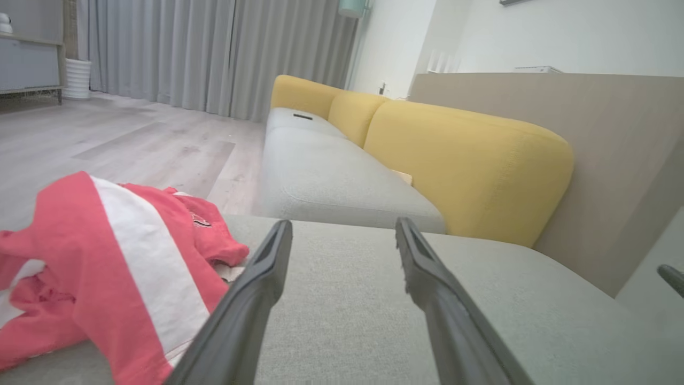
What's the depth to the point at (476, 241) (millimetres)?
619 millimetres
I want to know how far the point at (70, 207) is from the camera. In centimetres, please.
20.3 centimetres
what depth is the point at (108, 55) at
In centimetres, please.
286.7 centimetres
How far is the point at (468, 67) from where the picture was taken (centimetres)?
174.9 centimetres
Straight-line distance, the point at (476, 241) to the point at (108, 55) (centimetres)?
417.7 centimetres
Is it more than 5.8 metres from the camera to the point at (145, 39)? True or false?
false
